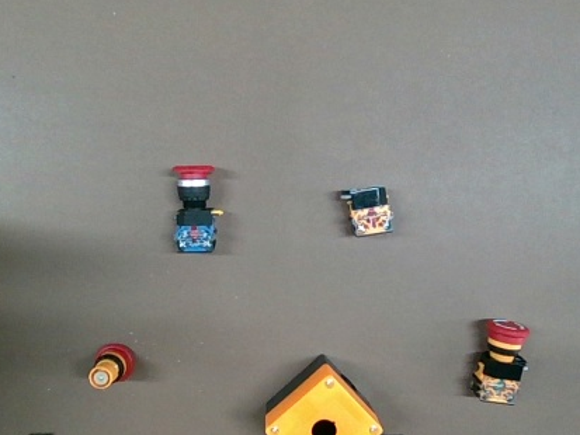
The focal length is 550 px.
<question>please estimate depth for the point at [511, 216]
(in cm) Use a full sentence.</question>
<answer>The depth of the point at [511, 216] is 51.5 centimeters.</answer>
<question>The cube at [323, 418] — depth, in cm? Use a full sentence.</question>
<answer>Seen from the camera, the cube at [323, 418] lies at a depth of 45.5 centimeters.</answer>
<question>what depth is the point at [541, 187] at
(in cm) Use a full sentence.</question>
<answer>The distance from the camera to the point at [541, 187] is 51.5 centimeters.</answer>
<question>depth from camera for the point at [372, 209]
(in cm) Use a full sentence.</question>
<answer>From the viewpoint of this photo, the point at [372, 209] is 48.1 centimeters away.</answer>
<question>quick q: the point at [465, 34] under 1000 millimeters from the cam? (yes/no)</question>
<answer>Yes</answer>
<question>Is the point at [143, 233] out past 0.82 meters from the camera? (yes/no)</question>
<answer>No</answer>
